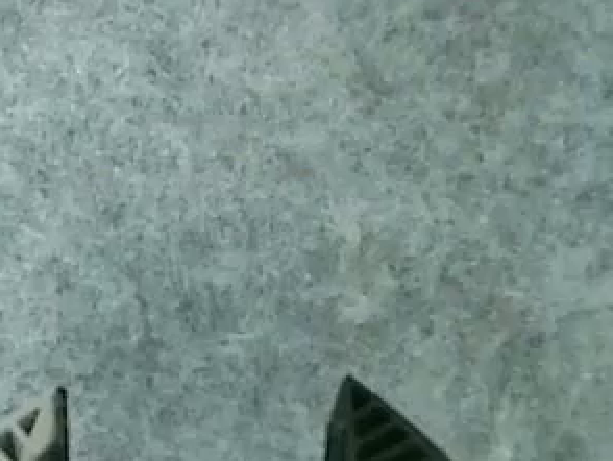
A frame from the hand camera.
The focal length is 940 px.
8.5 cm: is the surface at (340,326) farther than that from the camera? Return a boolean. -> True
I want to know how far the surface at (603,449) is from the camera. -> 16.9 cm.
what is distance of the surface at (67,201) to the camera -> 15.4 cm.
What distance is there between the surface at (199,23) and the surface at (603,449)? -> 10.0 cm.
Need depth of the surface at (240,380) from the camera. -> 15.8 cm.
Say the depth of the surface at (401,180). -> 16.7 cm.
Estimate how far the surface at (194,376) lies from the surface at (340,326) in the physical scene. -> 2.6 cm.
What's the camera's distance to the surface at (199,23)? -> 16.2 cm.
